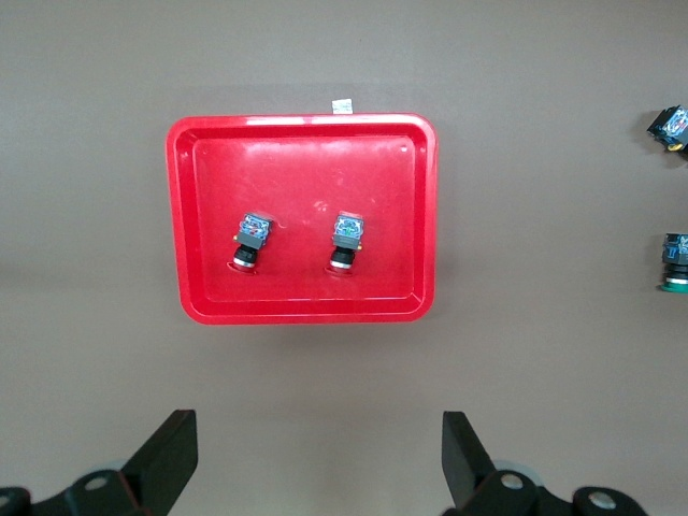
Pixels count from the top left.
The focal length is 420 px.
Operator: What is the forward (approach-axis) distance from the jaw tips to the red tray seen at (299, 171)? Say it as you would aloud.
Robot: Fifteen inches.
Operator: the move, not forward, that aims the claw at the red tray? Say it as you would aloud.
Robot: Left by two inches, up by six inches.
